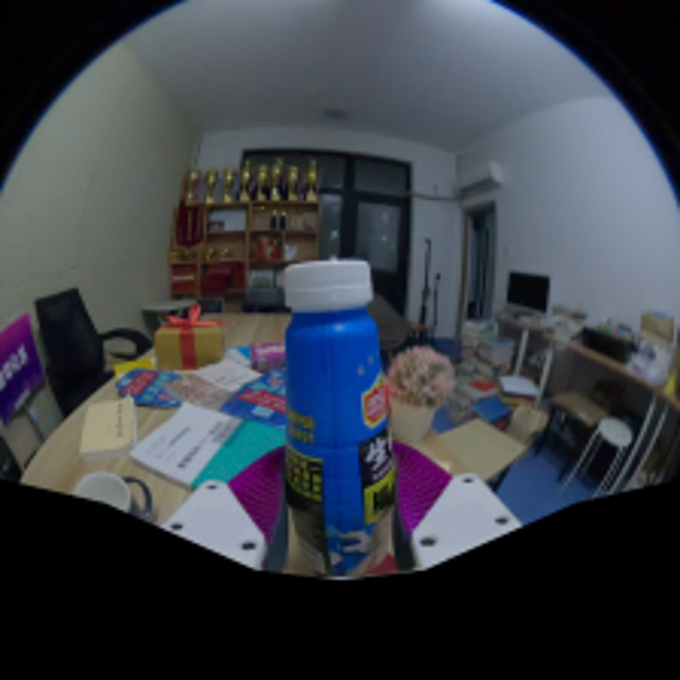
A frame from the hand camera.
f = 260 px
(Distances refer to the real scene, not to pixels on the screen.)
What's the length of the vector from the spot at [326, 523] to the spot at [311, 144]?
About 146.1 in.

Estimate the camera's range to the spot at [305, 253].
About 118.8 in.

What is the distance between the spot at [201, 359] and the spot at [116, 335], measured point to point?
About 41.5 in.

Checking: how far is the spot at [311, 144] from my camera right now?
About 107.3 in.

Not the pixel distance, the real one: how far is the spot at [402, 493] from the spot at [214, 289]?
About 123.8 in.

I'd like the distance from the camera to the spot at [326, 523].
About 3.7 in.

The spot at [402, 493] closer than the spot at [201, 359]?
Yes.

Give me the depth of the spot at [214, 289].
About 109.6 in.

